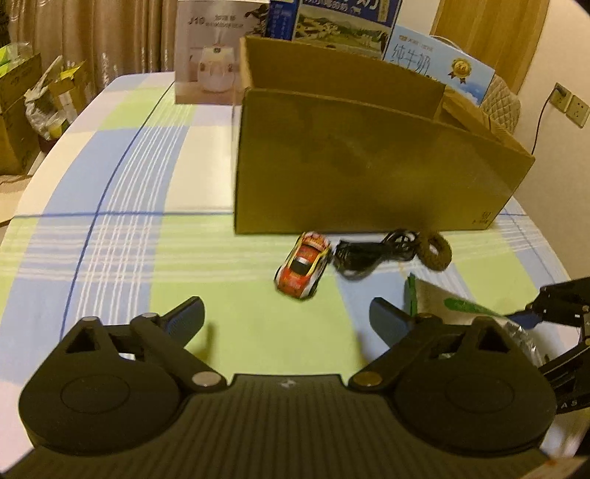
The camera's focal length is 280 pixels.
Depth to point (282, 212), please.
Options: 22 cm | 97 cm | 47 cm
22 cm
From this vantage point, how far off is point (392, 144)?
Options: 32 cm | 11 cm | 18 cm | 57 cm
18 cm
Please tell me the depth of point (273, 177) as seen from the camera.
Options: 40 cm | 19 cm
19 cm
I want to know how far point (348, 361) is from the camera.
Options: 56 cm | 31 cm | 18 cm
18 cm
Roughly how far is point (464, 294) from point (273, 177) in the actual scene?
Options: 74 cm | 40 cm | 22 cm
22 cm
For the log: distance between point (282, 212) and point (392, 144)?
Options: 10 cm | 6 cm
10 cm
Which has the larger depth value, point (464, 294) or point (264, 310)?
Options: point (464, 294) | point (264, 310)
point (464, 294)
